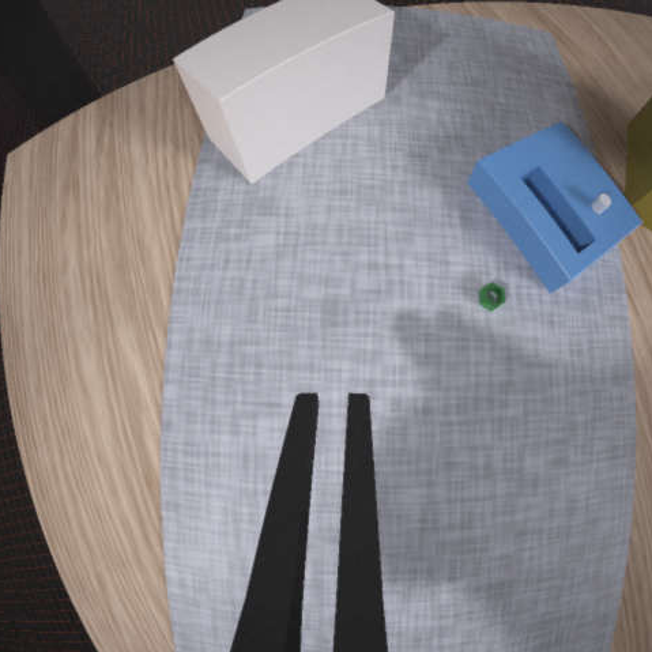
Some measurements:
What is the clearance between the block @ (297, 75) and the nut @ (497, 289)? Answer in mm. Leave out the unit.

100

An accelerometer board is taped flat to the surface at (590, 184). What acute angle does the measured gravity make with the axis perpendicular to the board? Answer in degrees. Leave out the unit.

0

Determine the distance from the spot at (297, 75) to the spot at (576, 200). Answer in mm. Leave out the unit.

124

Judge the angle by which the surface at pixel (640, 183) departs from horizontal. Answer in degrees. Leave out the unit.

90

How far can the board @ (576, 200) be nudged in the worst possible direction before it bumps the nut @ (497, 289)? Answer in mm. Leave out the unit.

20

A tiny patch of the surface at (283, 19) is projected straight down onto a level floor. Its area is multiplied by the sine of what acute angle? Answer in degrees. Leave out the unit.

90

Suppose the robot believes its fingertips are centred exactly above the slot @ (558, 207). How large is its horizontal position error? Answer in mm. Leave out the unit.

117

